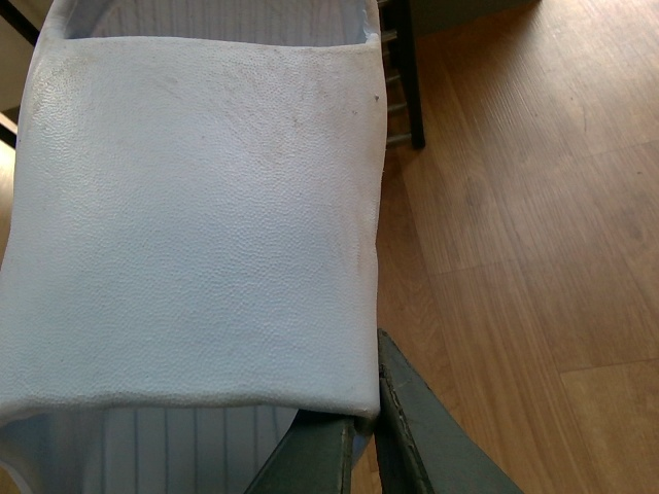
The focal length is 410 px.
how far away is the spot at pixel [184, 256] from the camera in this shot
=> It's 2.8 inches away.
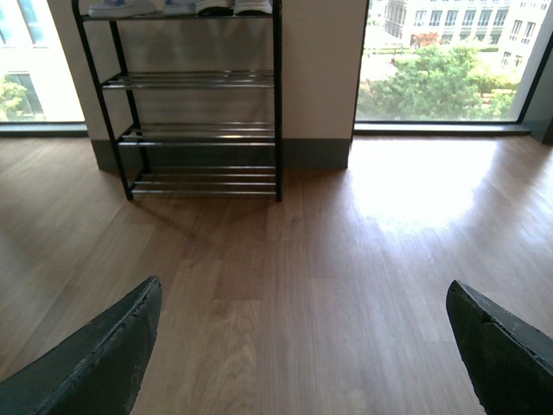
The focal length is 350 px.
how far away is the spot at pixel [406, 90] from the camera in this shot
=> It's 59.5 inches away.
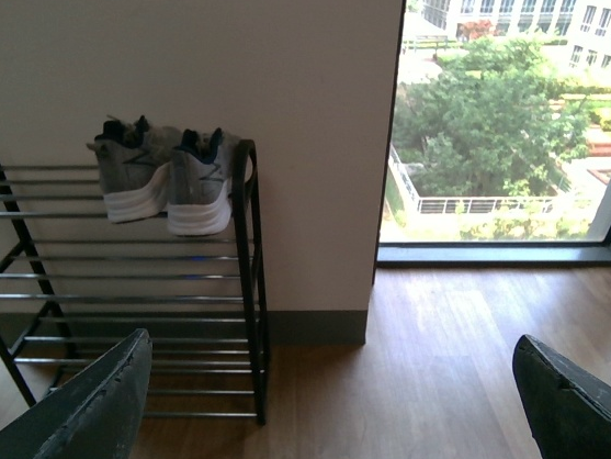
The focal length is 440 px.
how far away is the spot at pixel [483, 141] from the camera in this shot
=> It's 45.7 inches away.
